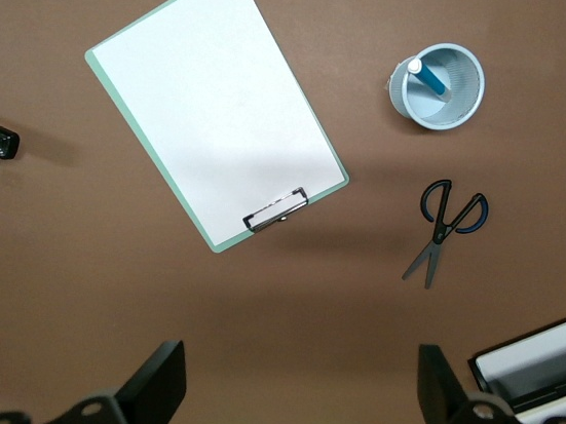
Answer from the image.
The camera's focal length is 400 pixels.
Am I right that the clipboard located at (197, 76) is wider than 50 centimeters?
nope
